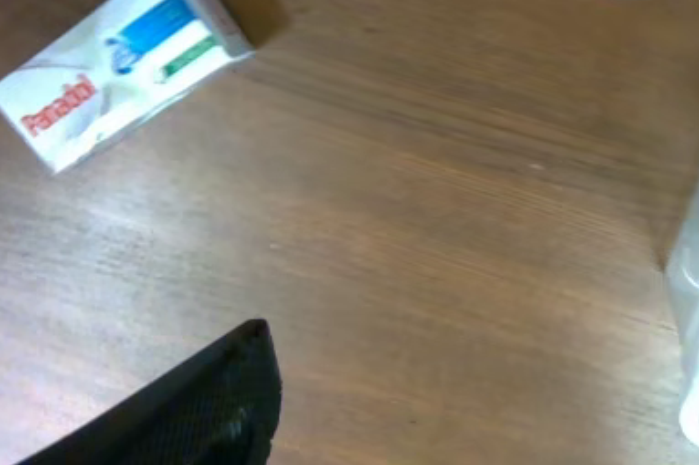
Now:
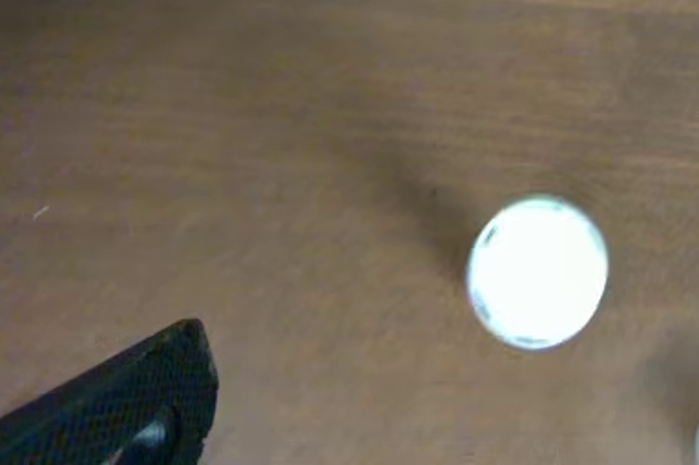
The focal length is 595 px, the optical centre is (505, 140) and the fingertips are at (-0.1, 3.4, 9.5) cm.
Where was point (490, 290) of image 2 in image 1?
out of view
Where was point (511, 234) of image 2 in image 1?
out of view
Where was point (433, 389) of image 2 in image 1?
[500, 11]
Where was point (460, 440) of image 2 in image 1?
[515, 61]
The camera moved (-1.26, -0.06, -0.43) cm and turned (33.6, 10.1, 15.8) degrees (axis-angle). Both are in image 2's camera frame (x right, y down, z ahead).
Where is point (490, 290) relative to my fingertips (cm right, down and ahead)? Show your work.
Same point in image 1: out of view, so can't triangulate
Estimated depth ~ 14.7 cm
Right of the camera = (x - centre x) * depth / focal length = (490 - 505) * 14.7 / 595 = -0.4 cm
Down from the camera = (y - centre y) * depth / focal length = (290 - 140) * 14.7 / 595 = 3.7 cm
Offset = (right, down, depth) - fingertips = (-0.4, 3.7, 14.7) - (-0.1, 3.4, 9.5) = (-0.3, 0.3, 5.2) cm
Would closing now pinch that exact spot? no
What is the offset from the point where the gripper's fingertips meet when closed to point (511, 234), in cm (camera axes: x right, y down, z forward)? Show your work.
Same point in image 1: out of view, so can't triangulate
Estimated depth ~ 15.0 cm
Right of the camera = (x - centre x) * depth / focal length = (511 - 505) * 15.0 / 595 = 0.2 cm
Down from the camera = (y - centre y) * depth / focal length = (234 - 140) * 15.0 / 595 = 2.4 cm
Offset = (right, down, depth) - fingertips = (0.2, 2.4, 15.0) - (-0.1, 3.4, 9.5) = (0.3, -1.0, 5.5) cm
Would closing now pinch that exact spot? no
